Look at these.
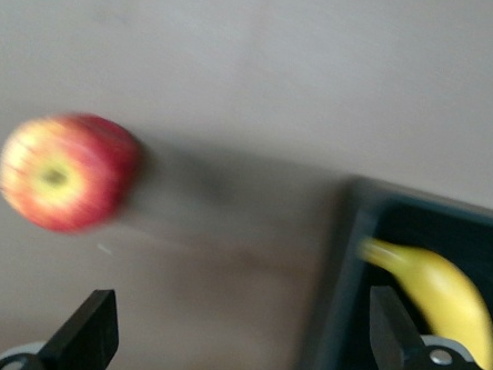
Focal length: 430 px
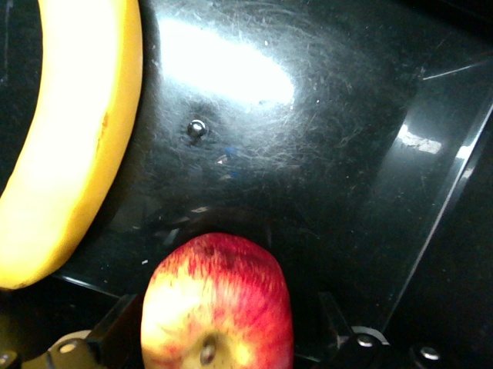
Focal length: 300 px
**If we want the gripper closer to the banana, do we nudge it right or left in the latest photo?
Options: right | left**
left

